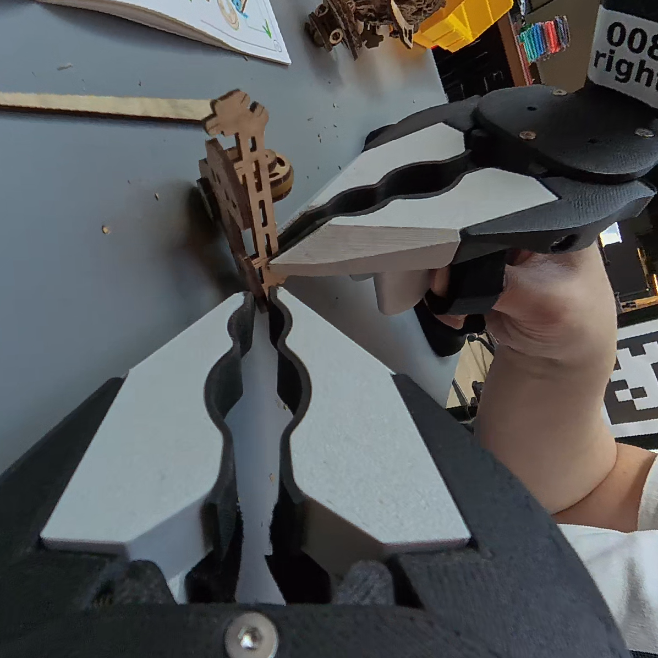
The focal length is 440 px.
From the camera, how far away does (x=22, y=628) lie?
49mm

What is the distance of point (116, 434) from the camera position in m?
0.08

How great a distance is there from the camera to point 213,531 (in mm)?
70

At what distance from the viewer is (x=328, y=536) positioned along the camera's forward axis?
69mm

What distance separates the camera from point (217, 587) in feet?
0.42

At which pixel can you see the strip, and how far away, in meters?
(260, 193), 0.137 meters

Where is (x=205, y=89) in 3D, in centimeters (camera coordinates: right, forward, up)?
(-5.1, 17.4, 9.6)

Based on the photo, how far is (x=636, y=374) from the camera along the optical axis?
81.3 cm

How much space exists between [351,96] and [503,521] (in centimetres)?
31.9

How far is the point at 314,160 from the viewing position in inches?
9.79

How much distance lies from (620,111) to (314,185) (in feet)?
0.43

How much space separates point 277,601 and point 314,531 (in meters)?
0.10

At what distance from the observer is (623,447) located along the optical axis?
0.38m

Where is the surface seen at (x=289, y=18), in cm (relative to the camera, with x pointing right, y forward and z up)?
(-2.6, 25.8, 18.0)

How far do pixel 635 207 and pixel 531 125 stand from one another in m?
0.05

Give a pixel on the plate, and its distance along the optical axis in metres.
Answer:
(225, 193), 0.139 metres
